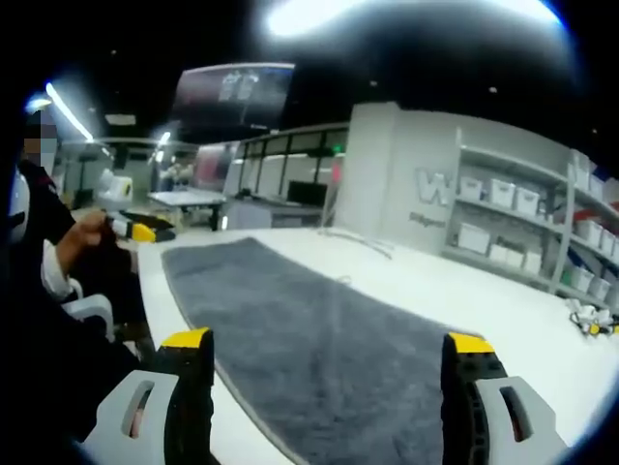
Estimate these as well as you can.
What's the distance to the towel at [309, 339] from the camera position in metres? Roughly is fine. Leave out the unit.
0.3
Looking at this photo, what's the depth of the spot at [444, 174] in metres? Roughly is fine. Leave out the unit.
2.3
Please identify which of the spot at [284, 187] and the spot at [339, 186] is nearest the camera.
spot at [339, 186]
